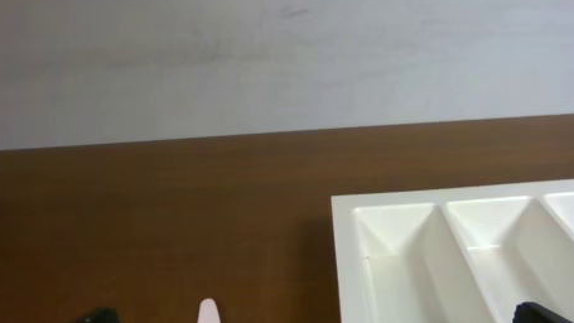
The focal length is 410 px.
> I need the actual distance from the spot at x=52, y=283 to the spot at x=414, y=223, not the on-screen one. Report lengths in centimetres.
32.9 cm
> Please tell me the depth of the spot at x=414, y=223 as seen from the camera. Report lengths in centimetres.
34.4 cm
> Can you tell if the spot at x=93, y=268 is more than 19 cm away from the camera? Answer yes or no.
yes
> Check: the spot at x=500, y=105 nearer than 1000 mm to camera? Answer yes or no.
yes
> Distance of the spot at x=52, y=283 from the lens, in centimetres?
38.1 cm
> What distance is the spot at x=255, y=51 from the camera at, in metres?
0.577 m
